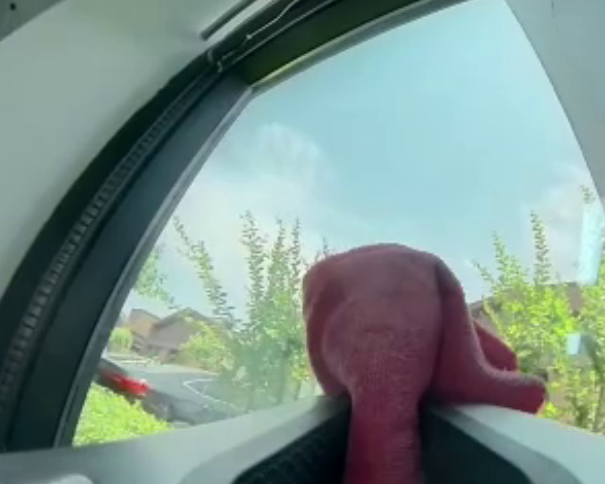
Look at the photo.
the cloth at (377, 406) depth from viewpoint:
88 millimeters
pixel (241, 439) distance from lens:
72 millimeters
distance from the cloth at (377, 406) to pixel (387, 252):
56 millimeters
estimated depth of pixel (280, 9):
488 millimeters
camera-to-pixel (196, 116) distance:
566 millimeters
